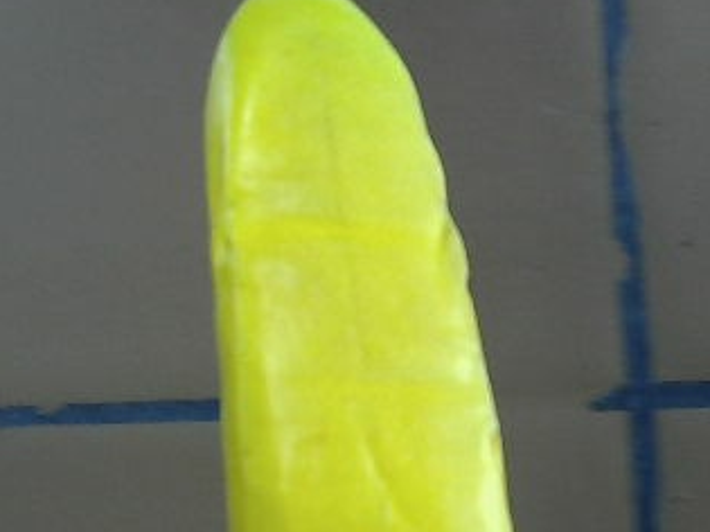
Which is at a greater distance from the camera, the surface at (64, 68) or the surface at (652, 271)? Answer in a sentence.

Of the surface at (64, 68) and the surface at (652, 271), the one farther from the camera is the surface at (64, 68).

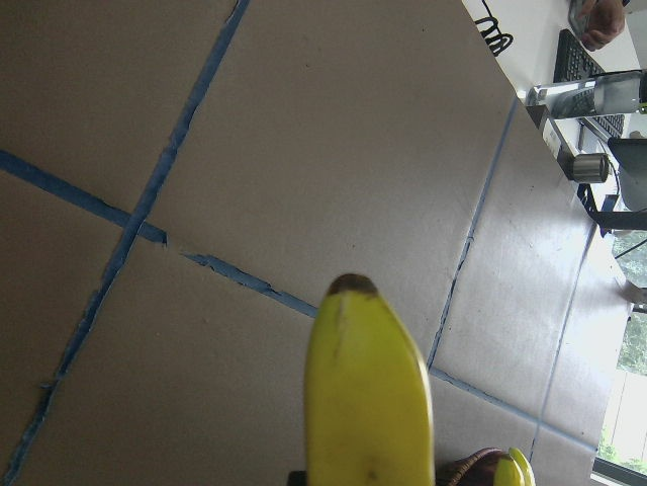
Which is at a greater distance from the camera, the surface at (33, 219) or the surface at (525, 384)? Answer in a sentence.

Of the surface at (33, 219) and the surface at (525, 384), the one farther from the camera is the surface at (525, 384).

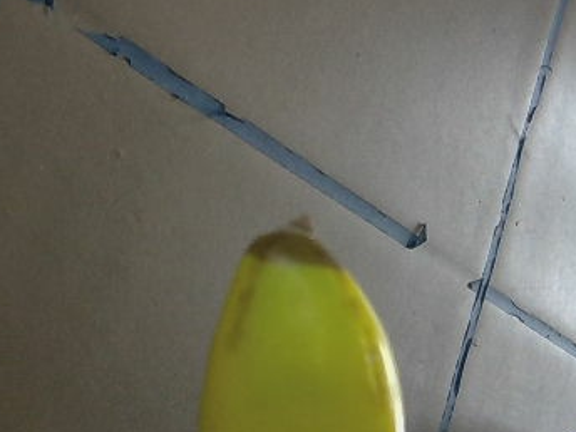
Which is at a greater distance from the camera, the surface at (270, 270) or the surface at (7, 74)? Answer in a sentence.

Of the surface at (270, 270) and the surface at (7, 74), the one farther from the camera is the surface at (7, 74).

